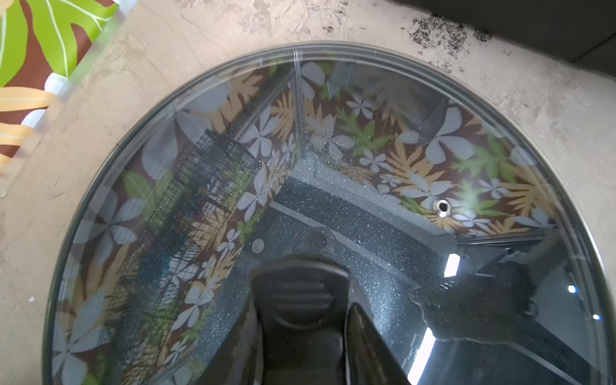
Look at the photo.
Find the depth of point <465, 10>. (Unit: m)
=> 0.233 m
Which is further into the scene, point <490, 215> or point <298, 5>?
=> point <298, 5>
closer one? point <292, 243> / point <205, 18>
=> point <292, 243>
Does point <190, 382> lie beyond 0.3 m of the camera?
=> no
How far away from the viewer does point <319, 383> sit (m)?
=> 0.078 m
